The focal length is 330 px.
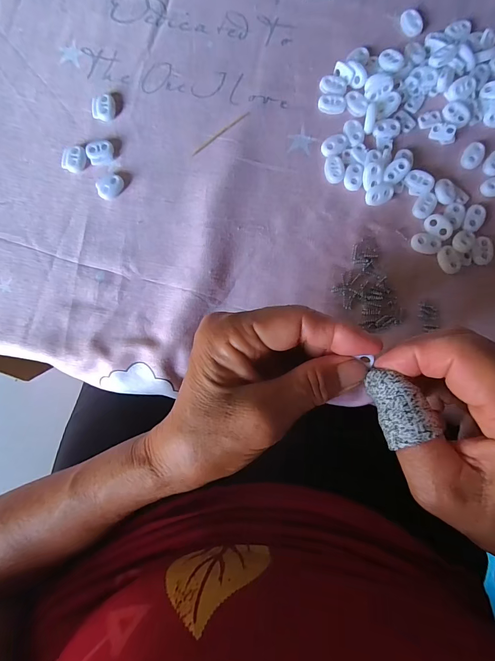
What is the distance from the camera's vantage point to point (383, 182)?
0.875ft

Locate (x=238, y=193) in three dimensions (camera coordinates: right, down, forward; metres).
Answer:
(-0.008, -0.112, 0.272)

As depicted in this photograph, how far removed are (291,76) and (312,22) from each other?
0.174 feet

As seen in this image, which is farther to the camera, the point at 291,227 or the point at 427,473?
the point at 291,227

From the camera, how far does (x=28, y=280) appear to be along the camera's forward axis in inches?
10.51

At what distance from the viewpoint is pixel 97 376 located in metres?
0.27

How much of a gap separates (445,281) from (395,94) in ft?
0.51

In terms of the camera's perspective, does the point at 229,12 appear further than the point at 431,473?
Yes

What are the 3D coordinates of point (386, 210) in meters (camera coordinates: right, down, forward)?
(0.112, -0.097, 0.270)

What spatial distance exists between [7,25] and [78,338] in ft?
0.93

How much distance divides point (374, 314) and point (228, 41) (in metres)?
0.26

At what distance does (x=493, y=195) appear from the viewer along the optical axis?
265 millimetres

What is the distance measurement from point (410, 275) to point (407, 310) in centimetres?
2.8

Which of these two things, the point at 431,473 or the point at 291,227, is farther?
the point at 291,227

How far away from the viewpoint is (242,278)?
0.872 feet

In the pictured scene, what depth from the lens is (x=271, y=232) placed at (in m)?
0.27

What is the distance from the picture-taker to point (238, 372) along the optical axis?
0.17 meters

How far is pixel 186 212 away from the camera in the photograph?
0.892 ft

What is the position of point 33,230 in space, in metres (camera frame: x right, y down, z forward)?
(-0.175, -0.082, 0.274)

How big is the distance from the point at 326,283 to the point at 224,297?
8.2cm

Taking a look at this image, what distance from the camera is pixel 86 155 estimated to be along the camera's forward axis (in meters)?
0.28
